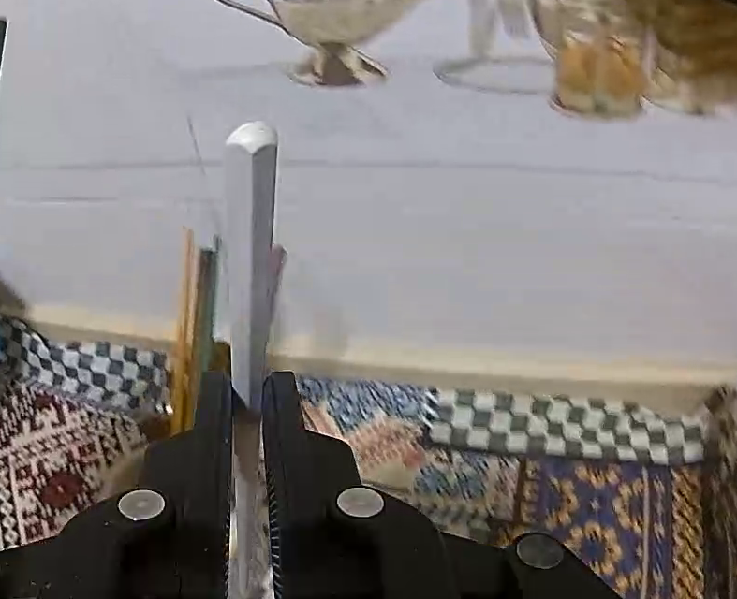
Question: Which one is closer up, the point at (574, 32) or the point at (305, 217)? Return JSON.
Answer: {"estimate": "point at (574, 32)"}

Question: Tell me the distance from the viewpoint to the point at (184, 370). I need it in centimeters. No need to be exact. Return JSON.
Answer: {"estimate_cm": 30}

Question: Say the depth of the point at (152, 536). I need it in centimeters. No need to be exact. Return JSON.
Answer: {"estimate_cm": 7}

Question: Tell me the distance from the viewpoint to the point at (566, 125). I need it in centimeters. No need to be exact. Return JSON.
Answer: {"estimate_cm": 29}

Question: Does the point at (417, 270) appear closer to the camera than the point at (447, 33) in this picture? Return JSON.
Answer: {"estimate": false}

